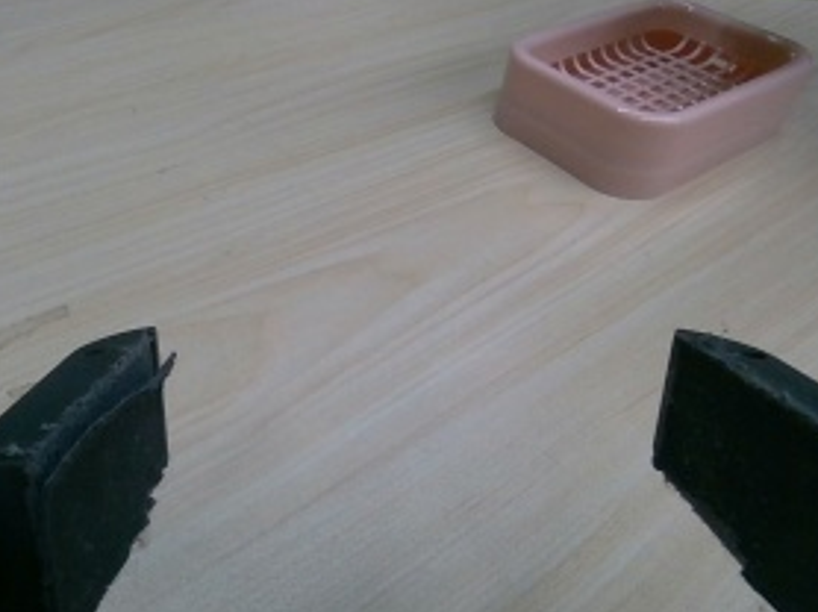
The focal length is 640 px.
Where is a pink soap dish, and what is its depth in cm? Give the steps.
Pixel: (651, 86)
Endpoints: (517, 47), (758, 140)
Span in the image = sqrt((758 - 517)^2 + (140 - 47)^2) = 258 px
Physical span: about 11.2 cm
Depth = focal length * physical span / span in the image = 640 * 11.2 / 258 = 27.8 cm
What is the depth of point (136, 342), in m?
0.085
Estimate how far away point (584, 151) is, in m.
0.257
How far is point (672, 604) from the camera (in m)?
0.148
